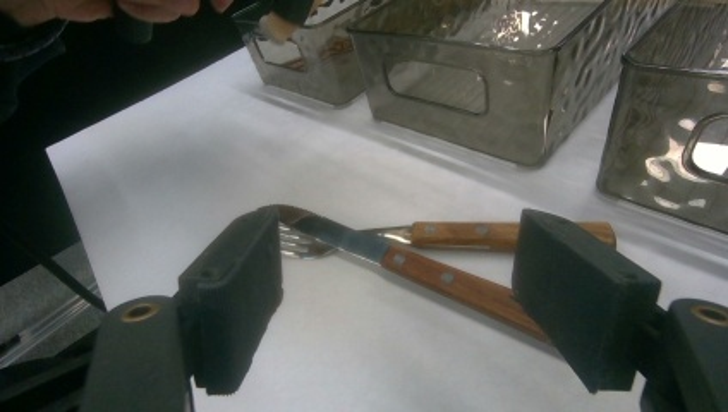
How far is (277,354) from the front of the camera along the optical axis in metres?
0.186

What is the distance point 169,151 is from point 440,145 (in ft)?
0.875

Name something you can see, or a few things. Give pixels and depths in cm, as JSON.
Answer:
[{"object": "wooden-handled knife", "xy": [447, 280], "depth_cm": 17.8}]

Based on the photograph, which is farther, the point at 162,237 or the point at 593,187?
the point at 162,237

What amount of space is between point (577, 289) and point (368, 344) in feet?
0.399

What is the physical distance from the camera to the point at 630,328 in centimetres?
6.6

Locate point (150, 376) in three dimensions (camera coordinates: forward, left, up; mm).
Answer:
(51, 29, -23)

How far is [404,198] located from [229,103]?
271mm

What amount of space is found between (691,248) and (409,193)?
0.145 m

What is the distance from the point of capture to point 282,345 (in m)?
0.188

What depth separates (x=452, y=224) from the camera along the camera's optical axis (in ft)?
0.661

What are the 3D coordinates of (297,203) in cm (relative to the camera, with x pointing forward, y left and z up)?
(26.5, 4.6, 0.2)

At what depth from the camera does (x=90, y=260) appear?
0.276 metres

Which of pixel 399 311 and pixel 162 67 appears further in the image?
pixel 162 67

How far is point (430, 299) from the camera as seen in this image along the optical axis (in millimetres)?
187

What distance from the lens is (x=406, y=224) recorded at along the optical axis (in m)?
0.227

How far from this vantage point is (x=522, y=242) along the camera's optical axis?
94mm
